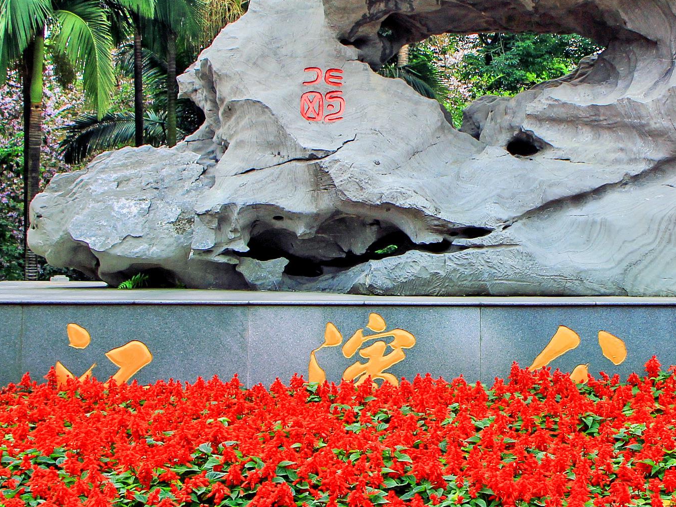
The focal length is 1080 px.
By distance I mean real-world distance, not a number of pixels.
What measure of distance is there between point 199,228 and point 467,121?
6.50 ft

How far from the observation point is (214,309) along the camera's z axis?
17.6 feet

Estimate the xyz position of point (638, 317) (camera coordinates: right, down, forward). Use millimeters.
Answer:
(1430, 308, 5002)

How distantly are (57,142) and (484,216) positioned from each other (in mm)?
14154

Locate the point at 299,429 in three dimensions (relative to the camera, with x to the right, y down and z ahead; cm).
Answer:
(-12, 60, 375)

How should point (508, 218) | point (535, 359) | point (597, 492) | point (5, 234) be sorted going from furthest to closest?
point (5, 234) → point (508, 218) → point (535, 359) → point (597, 492)

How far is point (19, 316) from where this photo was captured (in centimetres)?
562

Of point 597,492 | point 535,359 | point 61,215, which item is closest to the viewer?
point 597,492

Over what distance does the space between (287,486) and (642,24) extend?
441cm

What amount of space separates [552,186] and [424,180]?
2.45ft

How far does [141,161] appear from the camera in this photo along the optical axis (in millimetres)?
7444

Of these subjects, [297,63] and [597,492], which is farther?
[297,63]

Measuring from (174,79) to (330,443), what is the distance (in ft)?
37.5

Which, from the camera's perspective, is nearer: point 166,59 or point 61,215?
point 61,215

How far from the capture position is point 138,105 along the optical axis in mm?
14223

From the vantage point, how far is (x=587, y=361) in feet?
16.4

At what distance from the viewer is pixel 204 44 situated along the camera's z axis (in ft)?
45.7

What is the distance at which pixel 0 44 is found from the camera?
11.6 metres

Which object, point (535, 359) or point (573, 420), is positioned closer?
point (573, 420)

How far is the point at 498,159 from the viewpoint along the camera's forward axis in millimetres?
6478

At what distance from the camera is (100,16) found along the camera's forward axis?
12313 mm

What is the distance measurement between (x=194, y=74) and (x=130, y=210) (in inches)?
42.6

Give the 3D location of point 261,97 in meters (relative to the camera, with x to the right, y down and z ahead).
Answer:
(-0.45, -0.94, 6.59)
